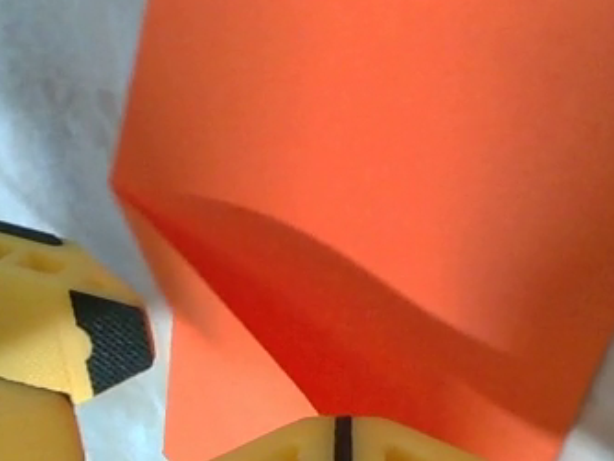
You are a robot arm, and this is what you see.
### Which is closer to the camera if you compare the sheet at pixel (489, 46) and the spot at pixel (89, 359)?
Closer: the sheet at pixel (489, 46)

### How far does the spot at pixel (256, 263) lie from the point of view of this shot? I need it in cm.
Its depth is about 14.6cm.

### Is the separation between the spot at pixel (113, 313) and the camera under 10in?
Yes.

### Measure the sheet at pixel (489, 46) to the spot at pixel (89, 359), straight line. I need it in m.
I get 0.108m.

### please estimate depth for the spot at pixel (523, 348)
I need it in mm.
Somewhere near 100mm.

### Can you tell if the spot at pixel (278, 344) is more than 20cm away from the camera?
No.

